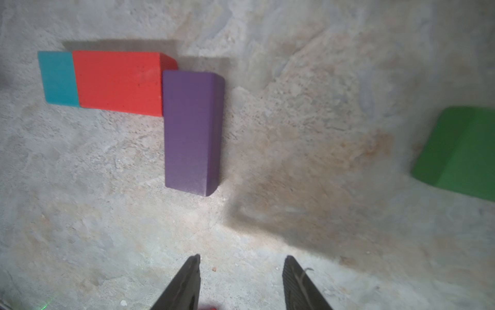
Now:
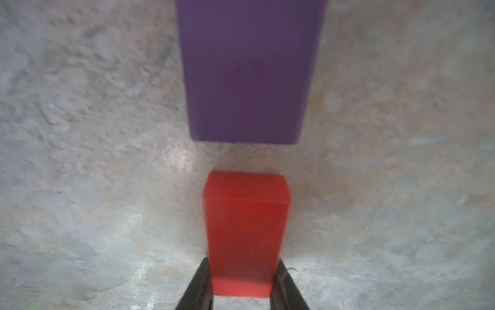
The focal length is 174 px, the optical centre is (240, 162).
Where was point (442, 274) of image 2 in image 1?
out of view
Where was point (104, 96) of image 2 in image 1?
[140, 160]
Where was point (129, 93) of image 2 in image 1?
[150, 160]
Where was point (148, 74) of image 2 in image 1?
[159, 154]
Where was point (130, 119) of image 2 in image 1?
[148, 171]
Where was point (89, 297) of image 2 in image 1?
[98, 283]
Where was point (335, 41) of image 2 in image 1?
[235, 153]
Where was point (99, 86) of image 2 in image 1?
[139, 155]
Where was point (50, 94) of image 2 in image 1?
[120, 155]
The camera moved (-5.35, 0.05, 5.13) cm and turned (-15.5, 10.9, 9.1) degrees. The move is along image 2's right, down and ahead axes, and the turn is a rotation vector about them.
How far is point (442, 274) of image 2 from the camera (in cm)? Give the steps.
In image 1: out of view, so can't triangulate
Depth ≈ 9.9 cm
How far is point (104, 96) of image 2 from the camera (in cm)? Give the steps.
In image 1: (140, 160)
Lens distortion: small
Corrected for the turn = (140, 160) rotated by (15.5, -10.9, -9.1) degrees = (83, 130)
Shift in y = 130 - 96 = 34 px
Pixels from centre = 130 - 162 = -32 px
Depth = (focal length * move down - pixels from centre * move ahead) / shift = (174 * 0.05 - (-32) * 5.13) / 34 = (8.7 - (-164.16)) / 34 = 172.86 / 34 = 5.1 cm
